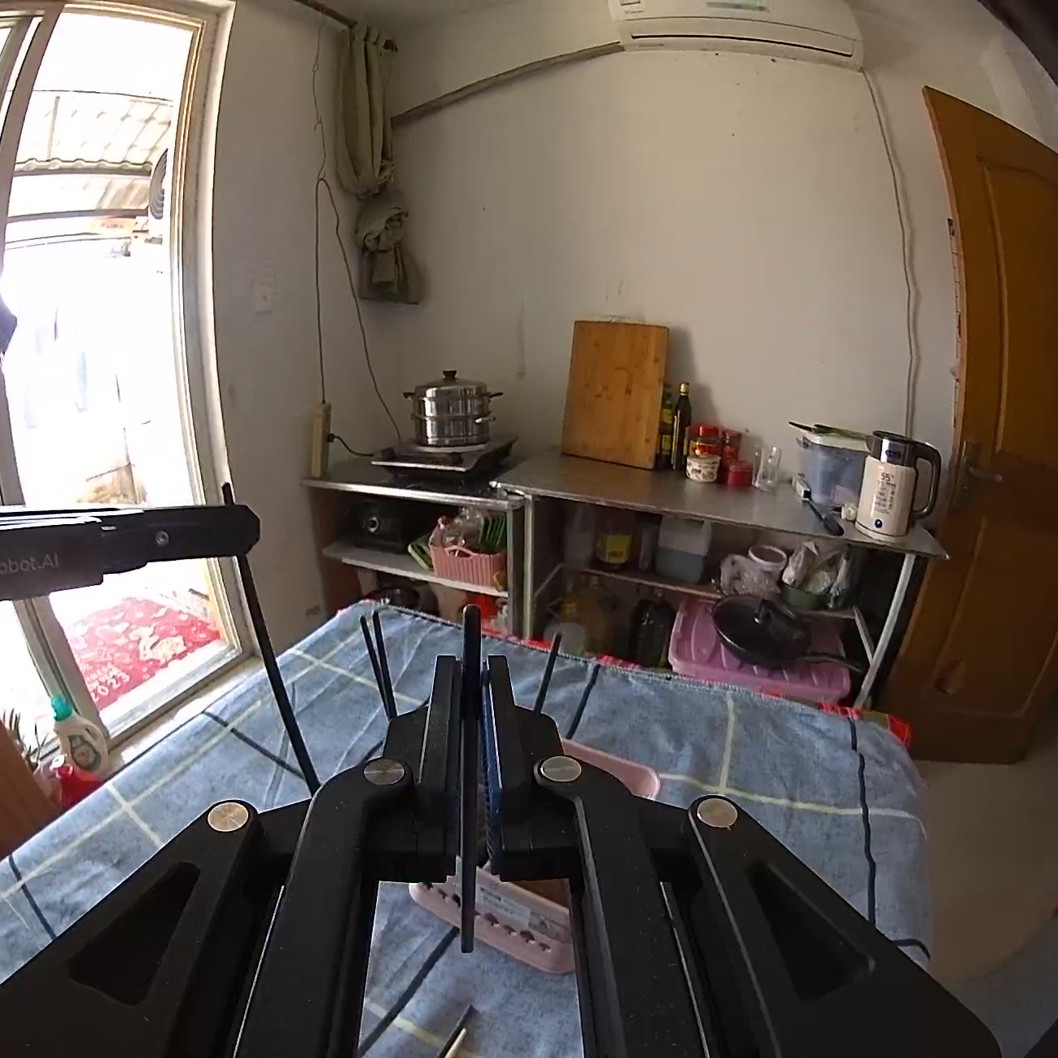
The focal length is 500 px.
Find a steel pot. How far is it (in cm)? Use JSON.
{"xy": [452, 409], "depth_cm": 141.3}
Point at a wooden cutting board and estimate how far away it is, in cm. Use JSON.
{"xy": [619, 361], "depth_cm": 140.1}
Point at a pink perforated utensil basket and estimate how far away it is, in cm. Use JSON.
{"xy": [456, 563], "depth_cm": 140.5}
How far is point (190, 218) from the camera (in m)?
1.024
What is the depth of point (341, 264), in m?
1.446
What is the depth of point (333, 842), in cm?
6.1
